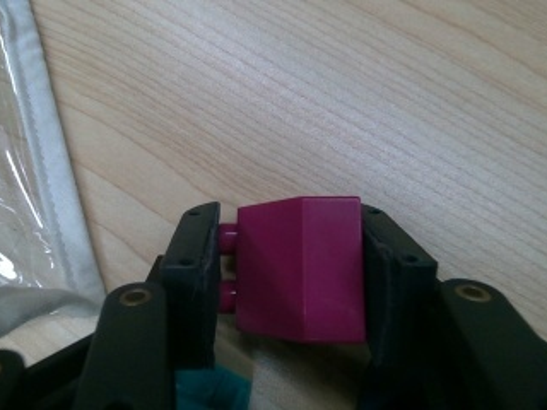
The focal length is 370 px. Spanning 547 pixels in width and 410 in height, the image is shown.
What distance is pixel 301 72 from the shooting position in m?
0.12

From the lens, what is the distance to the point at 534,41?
124 mm

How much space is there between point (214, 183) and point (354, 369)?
68 mm

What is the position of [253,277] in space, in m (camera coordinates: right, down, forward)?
(-0.005, 0.016, 0.083)

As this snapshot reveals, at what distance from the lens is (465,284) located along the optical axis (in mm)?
70

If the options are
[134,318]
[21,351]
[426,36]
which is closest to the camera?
[134,318]

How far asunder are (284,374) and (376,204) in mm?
57

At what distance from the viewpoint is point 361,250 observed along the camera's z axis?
7.8 centimetres

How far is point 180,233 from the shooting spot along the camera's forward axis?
0.08m

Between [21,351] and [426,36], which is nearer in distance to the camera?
[21,351]

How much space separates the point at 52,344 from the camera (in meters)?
0.11

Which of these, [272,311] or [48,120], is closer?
[272,311]

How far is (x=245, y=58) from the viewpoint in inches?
4.82

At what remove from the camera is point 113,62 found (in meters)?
0.12

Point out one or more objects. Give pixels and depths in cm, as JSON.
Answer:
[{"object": "magenta block", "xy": [301, 267], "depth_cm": 7.6}]

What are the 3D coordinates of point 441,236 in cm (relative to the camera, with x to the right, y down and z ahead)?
(5.0, 0.9, 11.3)

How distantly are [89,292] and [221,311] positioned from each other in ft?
0.15
